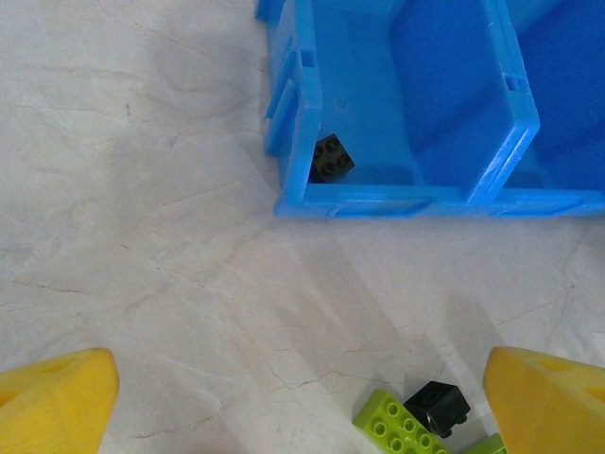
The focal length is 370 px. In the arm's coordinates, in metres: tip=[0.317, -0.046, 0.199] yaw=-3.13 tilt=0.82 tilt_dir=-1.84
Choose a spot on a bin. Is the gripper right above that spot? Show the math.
Bin: at (397, 200)
Where the gripper would land: (225, 358)
Error right in the image ≈ 0.109 m
Error up in the image ≈ 0.106 m
Image right, in the arm's axes = (cos(yaw), sin(yaw)) = (cos(-3.13), sin(-3.13)) = (-1.000, -0.012)
Image up, in the arm's axes = (-sin(yaw), cos(yaw)) = (0.012, -1.000)
Move = error right * image right + error up * image up = 0.109 * (-1.000, -0.012) + 0.106 * (0.012, -1.000) = (-0.108, -0.107) m
Goal = tip + move = (0.317, -0.046) + (-0.108, -0.107) = (0.209, -0.153) m
Distance to move = sqrt((-0.108)^2 + (-0.107)^2) = 0.152 m
Lined up (within 0.02 m)? 0.152 >= 0.02, so no
